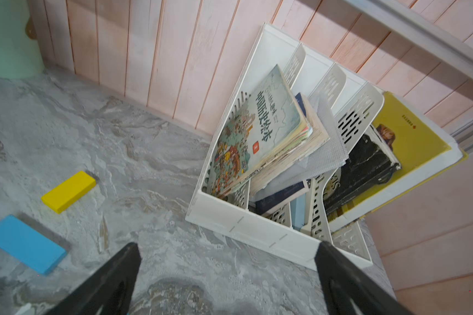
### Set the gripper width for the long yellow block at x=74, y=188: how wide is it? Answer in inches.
approx. 1.4 inches

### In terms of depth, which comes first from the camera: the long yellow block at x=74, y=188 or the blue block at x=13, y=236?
the blue block

